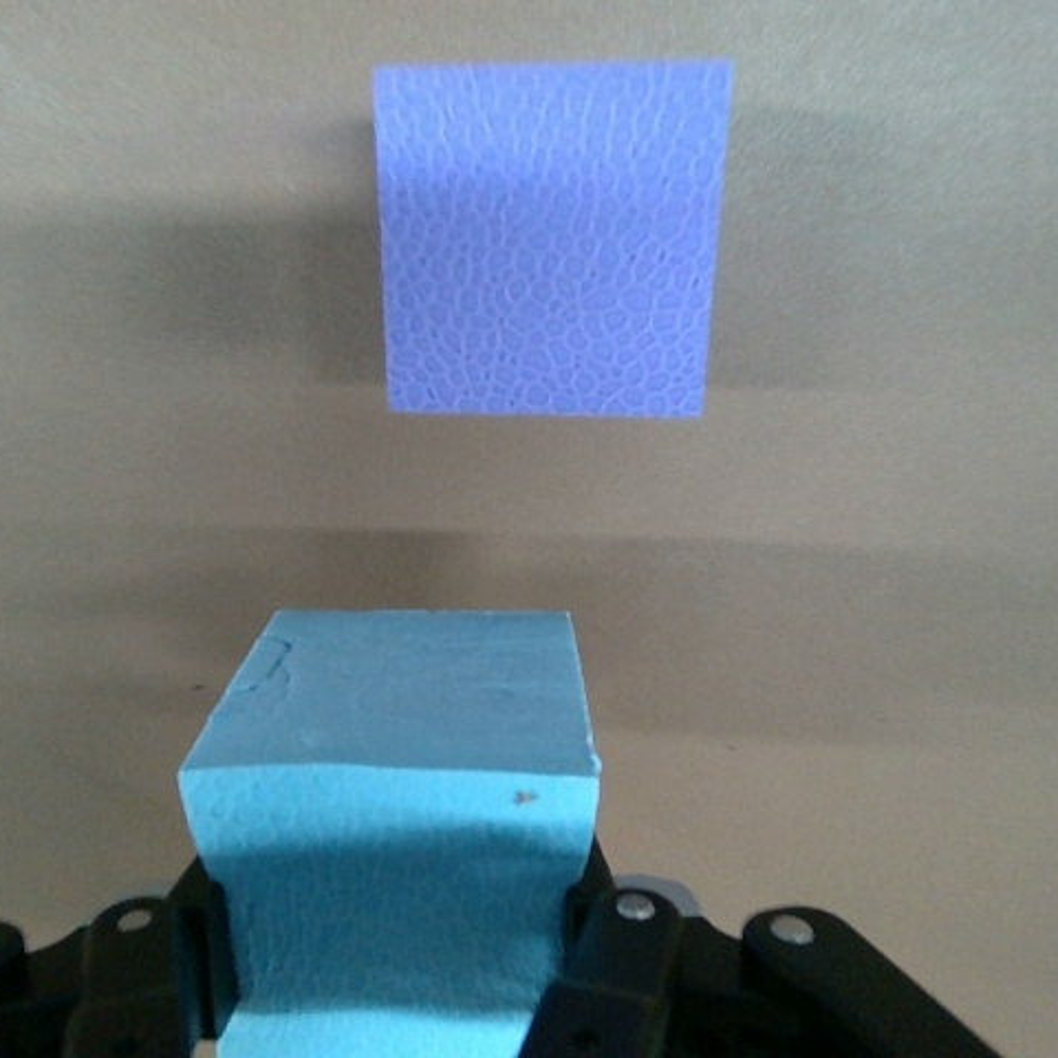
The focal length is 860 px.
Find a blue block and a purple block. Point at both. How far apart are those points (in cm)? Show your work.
Blue block: at (389, 772), depth ≈ 12.6 cm
Purple block: at (552, 192), depth ≈ 14.5 cm
Offset across the image ≈ 9.7 cm
Depth offset = 14.5 - 12.6 = 1.9 cm
Distance = √(offset across the image² + depth offset²) = √(9.7² + 1.9²) = 9.9 cm
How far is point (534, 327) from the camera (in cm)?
15.4
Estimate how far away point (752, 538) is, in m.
0.223
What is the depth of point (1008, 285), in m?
0.193
